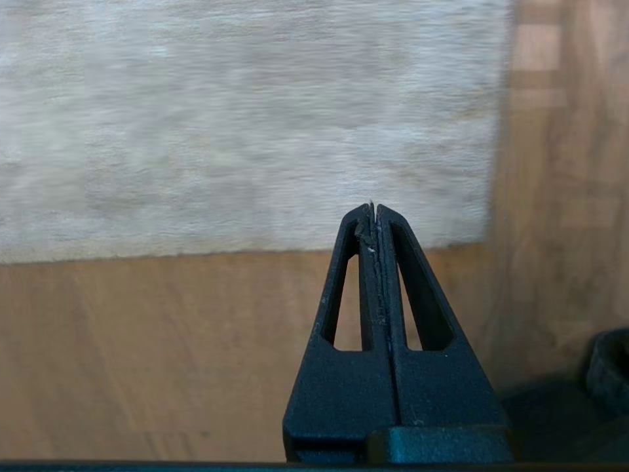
Of the spot at pixel (x=577, y=402) and the spot at pixel (x=201, y=42), is the latter farther from the camera? No
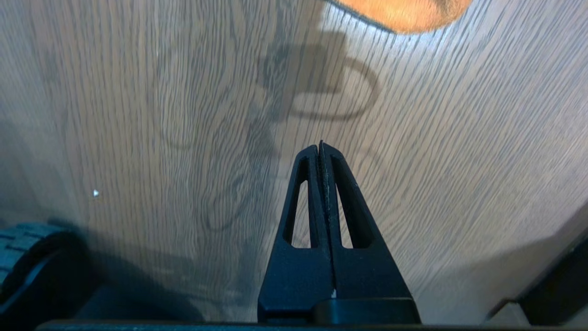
Of the spot at pixel (x=365, y=117) and the spot at pixel (x=52, y=135), is the latter farther from the camera? Yes
